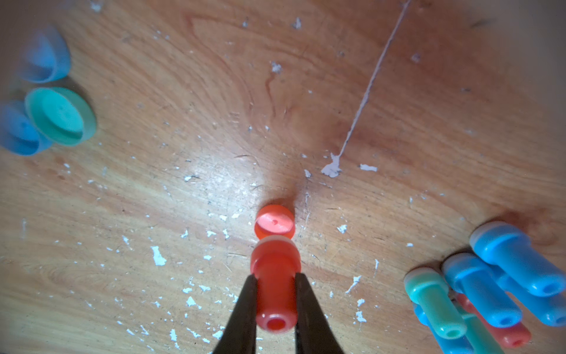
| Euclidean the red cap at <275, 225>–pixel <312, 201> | 3 cm |
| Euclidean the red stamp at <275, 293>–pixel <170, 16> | 12 cm |
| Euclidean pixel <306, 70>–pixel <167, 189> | 10 cm |
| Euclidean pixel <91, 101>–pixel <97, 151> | 3 cm |
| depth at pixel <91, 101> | 10 cm |
